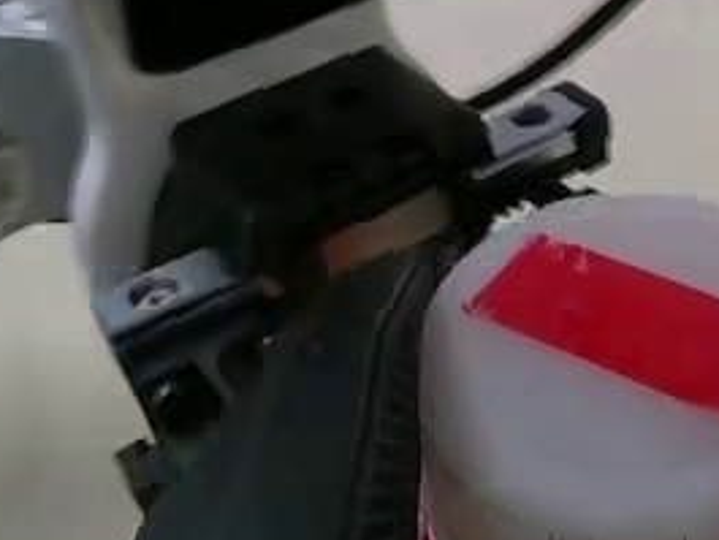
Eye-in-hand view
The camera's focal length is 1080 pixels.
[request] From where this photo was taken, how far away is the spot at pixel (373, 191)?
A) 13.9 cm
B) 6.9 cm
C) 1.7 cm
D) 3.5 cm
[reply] A
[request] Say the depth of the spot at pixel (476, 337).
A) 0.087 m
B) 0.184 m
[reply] A
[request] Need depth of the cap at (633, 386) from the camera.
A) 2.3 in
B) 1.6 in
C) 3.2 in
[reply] C
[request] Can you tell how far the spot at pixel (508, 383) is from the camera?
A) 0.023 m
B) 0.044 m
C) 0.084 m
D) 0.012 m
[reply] C
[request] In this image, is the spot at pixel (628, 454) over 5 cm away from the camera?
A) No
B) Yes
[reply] B
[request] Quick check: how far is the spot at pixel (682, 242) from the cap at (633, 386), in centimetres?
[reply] 1.5 cm.
